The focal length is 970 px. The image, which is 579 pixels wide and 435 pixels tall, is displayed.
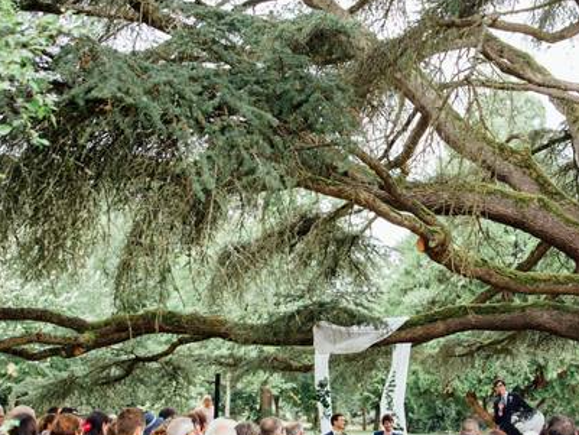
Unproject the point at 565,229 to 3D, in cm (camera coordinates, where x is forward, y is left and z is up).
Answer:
(1111, -324, -14)

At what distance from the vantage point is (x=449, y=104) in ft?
24.4

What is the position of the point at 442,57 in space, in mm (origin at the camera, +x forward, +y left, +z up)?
(7476, -1198, 1256)

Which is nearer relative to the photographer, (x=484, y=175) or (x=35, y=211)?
(x=35, y=211)

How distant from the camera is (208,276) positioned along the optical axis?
10575 mm

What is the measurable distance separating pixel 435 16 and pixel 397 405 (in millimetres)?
7094

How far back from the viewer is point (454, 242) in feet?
26.2

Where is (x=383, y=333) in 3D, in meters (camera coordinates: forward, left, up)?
(11.58, -1.13, -1.38)

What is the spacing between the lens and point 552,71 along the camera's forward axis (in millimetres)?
12810

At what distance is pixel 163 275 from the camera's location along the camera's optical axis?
25.6 feet

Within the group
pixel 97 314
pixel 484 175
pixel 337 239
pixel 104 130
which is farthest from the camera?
pixel 97 314

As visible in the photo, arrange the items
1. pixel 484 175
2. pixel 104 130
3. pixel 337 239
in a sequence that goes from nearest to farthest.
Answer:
pixel 104 130
pixel 484 175
pixel 337 239

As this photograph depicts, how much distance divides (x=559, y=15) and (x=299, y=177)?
471cm

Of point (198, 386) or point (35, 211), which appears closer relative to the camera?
point (35, 211)

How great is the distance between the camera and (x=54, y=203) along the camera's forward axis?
7436mm

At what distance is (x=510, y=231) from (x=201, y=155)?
49.8ft

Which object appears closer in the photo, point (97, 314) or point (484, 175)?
point (484, 175)

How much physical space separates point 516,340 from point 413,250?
636 centimetres

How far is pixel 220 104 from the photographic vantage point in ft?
23.8

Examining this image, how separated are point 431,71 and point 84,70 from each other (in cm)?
265

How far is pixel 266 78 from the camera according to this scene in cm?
746

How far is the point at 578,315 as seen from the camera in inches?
441

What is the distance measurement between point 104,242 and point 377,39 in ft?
9.01
